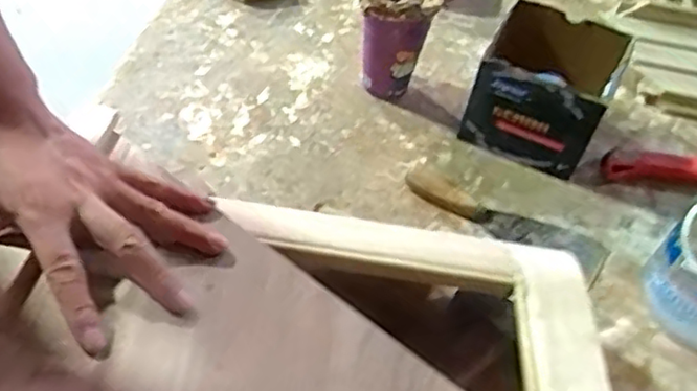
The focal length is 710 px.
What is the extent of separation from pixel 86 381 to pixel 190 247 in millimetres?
118

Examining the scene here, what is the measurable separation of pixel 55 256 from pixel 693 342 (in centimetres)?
53.6

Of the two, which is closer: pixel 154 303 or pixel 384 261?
pixel 154 303

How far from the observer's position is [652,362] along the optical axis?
639mm

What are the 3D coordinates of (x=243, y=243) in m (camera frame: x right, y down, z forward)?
(-0.074, 0.033, 0.490)

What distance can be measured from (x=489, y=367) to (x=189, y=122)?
40.0 centimetres

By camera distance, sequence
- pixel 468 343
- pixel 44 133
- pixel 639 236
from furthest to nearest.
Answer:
pixel 639 236, pixel 468 343, pixel 44 133

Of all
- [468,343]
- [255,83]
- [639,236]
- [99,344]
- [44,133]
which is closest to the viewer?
[99,344]

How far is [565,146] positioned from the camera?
0.727 metres

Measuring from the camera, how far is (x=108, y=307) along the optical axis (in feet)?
1.423

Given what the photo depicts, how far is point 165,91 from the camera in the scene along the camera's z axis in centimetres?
78.9

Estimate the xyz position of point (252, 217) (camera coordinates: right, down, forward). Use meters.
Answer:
(-0.072, 0.016, 0.522)

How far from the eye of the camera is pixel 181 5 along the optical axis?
2.888 feet

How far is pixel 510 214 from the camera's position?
72.4 centimetres

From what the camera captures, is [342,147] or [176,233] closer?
[176,233]

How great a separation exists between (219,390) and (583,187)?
49.3cm

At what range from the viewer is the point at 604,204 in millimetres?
742

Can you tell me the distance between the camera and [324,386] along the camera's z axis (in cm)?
40.9

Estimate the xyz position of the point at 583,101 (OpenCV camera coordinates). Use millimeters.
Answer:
(216, -87, 673)

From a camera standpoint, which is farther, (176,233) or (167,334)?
(176,233)

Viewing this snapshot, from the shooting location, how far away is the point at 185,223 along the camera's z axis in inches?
18.77

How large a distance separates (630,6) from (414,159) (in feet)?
1.168

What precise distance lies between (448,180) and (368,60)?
0.529ft
